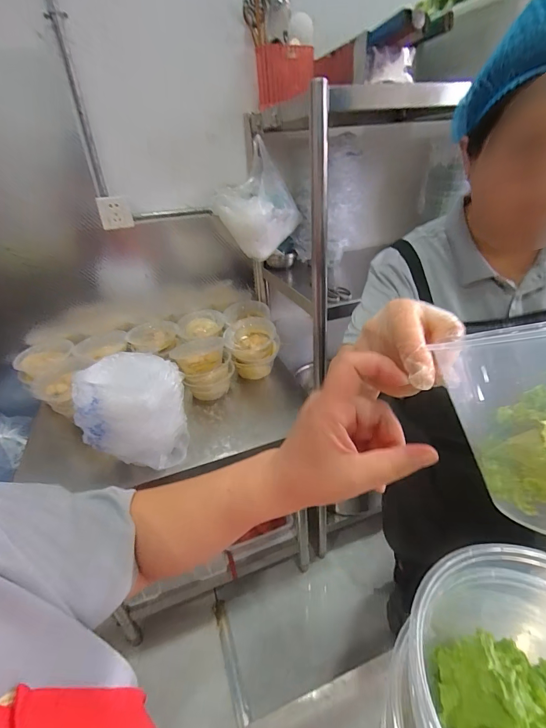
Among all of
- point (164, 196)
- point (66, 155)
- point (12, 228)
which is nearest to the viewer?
point (164, 196)

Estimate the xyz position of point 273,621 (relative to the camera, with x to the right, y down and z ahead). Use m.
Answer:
(0.001, 0.965, 1.327)

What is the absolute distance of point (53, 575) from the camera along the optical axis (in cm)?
25.0

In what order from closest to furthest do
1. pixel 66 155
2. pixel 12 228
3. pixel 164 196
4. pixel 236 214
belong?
pixel 236 214 < pixel 164 196 < pixel 66 155 < pixel 12 228

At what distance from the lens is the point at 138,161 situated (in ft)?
3.742

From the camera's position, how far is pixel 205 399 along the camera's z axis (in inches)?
43.34

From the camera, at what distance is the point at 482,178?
0.477m

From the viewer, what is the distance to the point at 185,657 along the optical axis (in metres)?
1.258

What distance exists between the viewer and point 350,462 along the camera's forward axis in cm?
25.2

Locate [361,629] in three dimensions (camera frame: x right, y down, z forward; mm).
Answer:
(309, 933, 1242)

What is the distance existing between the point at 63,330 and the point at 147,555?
42.69 inches

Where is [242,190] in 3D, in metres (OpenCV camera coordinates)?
(-0.088, -0.509, 1.036)

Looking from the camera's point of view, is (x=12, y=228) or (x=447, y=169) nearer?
(x=447, y=169)

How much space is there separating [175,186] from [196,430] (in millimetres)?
767

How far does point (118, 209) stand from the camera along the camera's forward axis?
1.004m

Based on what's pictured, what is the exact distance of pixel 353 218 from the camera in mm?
1120

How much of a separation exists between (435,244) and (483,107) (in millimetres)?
198

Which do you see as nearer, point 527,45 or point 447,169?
point 527,45

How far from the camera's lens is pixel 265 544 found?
1289mm

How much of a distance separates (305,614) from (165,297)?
4.392 ft

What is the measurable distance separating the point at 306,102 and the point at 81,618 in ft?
2.956

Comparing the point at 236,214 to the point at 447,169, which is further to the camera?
the point at 447,169

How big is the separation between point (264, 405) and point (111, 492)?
73.6 centimetres
